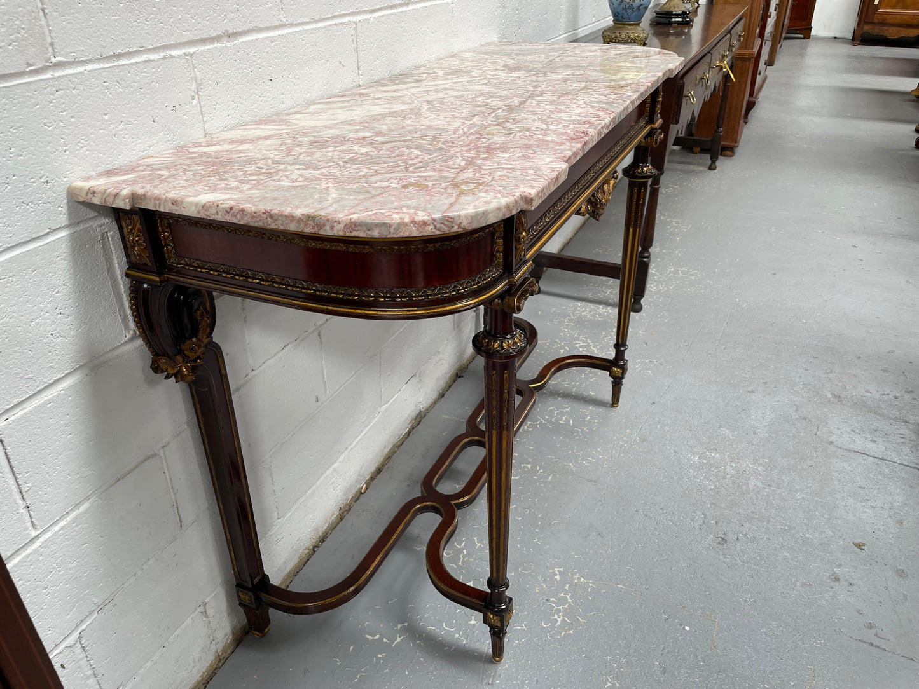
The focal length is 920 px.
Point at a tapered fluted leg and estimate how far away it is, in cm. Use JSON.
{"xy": [500, 459], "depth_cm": 166.5}
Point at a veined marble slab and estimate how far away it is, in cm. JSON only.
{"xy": [405, 147], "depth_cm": 152.3}
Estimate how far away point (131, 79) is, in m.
1.46
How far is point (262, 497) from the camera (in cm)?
195.0
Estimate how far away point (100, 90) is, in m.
1.41
